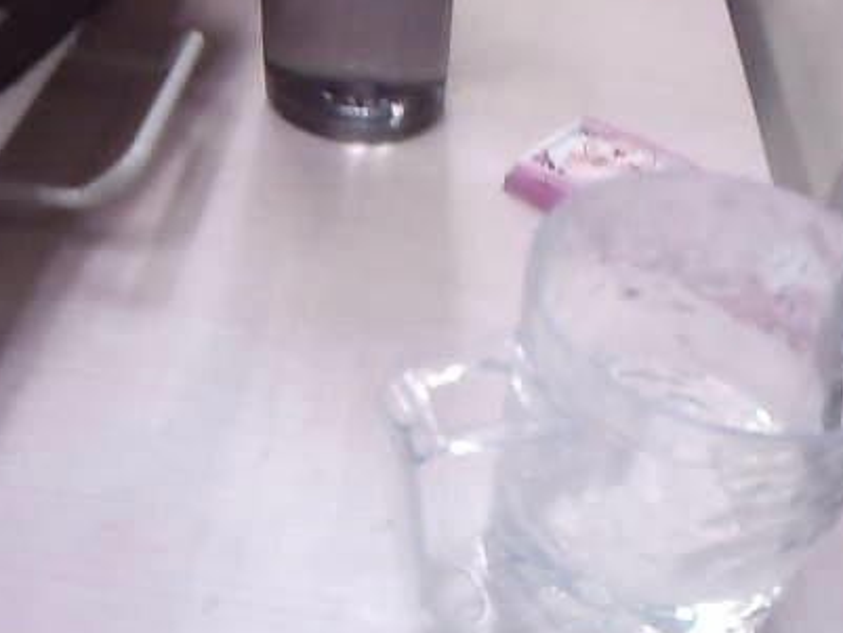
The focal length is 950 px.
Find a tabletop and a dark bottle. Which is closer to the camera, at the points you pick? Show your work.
Tabletop: at (213, 512), depth ≈ 24.4 cm
Dark bottle: at (358, 5), depth ≈ 33.3 cm
Compare the depths: 24.4 < 33.3
Closer to the camera: tabletop
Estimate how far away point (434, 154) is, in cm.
36.9
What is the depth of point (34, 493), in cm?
24.1
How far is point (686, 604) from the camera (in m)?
0.196
